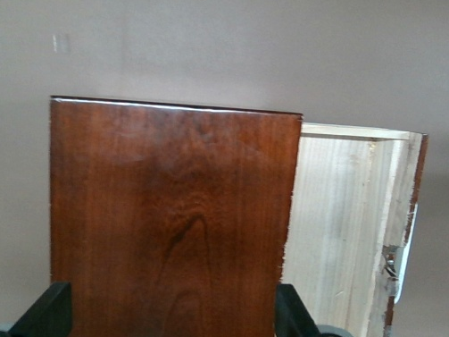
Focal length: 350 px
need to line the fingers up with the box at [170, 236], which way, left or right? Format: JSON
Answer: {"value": "left"}
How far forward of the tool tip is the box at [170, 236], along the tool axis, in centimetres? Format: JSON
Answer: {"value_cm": 20.4}
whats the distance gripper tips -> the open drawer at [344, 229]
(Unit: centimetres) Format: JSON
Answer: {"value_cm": 38.4}
